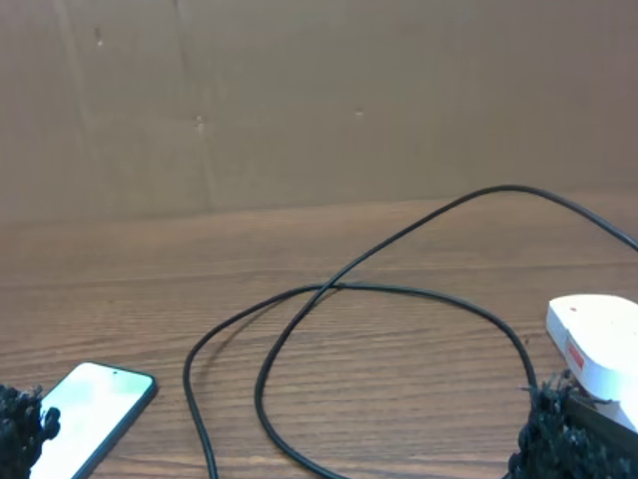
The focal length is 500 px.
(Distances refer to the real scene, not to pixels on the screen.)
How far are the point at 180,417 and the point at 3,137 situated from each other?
1.608 ft

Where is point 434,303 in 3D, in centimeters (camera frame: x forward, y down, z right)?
(43.7, 5.4, 9.7)

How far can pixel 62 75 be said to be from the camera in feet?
1.912

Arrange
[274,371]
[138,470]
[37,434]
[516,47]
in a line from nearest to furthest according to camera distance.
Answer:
[37,434], [138,470], [274,371], [516,47]

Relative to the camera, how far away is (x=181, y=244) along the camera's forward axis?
577mm

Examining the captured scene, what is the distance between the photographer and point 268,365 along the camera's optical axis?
0.377m

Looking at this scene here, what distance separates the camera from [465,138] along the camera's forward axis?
0.597m

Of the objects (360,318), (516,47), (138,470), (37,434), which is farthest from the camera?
(516,47)

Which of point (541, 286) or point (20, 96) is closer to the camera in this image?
point (541, 286)

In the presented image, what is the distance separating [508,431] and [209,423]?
0.190 m

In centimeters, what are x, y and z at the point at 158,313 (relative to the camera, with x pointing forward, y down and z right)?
(45.3, 6.8, -14.7)

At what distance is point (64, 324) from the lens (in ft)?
1.474

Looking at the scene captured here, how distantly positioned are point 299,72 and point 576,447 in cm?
54.1

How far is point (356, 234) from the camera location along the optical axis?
56.0 cm

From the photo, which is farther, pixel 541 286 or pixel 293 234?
pixel 293 234

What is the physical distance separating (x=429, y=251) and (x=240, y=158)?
0.849 ft

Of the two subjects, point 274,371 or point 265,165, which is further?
point 265,165

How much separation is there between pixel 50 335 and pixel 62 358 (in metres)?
0.043

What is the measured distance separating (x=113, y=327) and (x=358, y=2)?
0.412m

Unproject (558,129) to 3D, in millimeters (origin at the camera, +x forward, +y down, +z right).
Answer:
(588, -126, 272)

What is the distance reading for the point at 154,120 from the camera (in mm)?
603

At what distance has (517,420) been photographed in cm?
32.1

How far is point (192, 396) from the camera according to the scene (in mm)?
331
